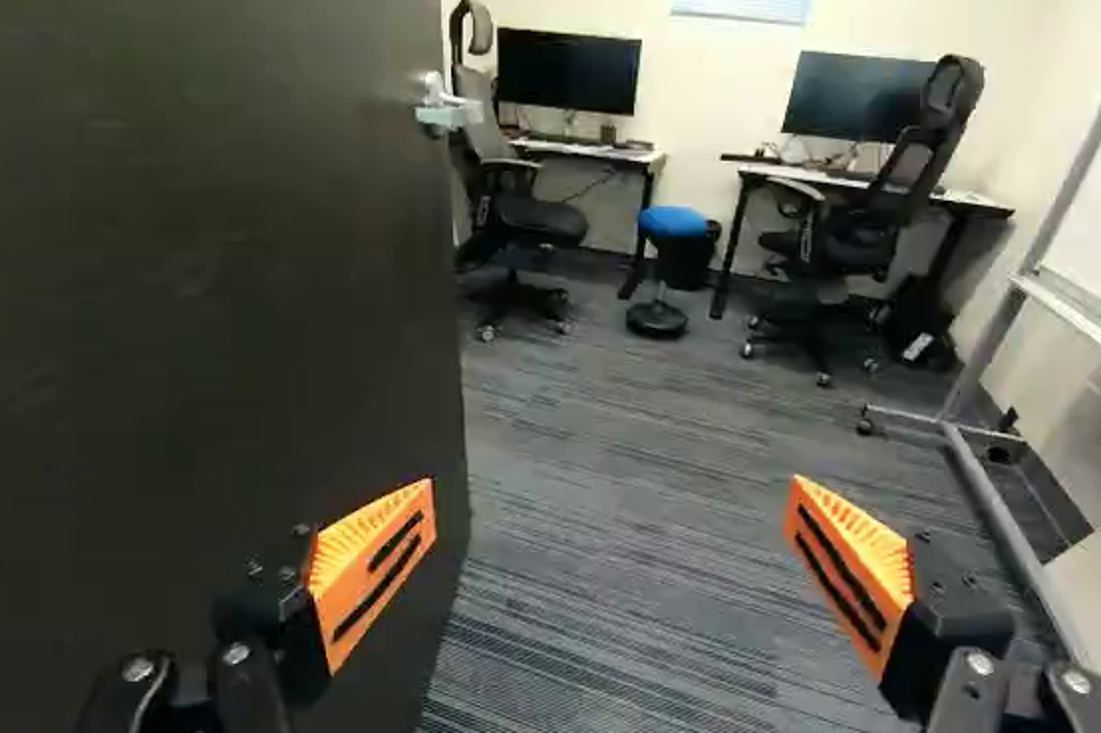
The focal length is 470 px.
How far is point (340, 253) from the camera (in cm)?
49.6
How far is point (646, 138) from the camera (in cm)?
281.6
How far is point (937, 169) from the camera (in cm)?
174.2
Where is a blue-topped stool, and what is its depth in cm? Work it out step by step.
Position in the image: (684, 235)
Edge pixels: (665, 338), (681, 207)
Size in the image = √((681 − 665)² + (338 − 207)²) = 132 px
Actual size ≈ 60.9 cm
Distance = focal length × actual size / size in the image = 470 × 60.9 / 132 = 216.8 cm
